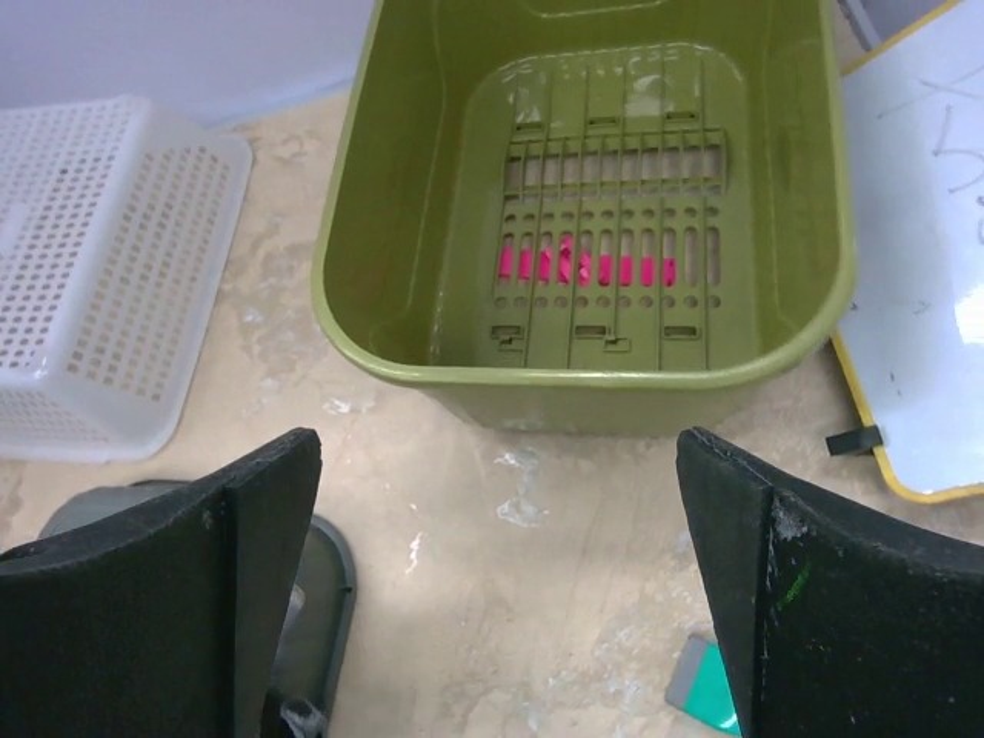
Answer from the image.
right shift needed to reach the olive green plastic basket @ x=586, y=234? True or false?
True
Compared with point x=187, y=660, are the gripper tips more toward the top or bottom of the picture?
The gripper tips are closer to the top edge than point x=187, y=660.
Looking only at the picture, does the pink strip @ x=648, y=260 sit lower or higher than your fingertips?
In the picture, the pink strip @ x=648, y=260 appears higher than the fingertips.
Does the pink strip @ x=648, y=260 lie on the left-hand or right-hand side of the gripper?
For the pink strip @ x=648, y=260, it's right.
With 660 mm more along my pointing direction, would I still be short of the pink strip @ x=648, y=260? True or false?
False
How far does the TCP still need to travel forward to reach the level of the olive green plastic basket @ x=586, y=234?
30.9 cm more.
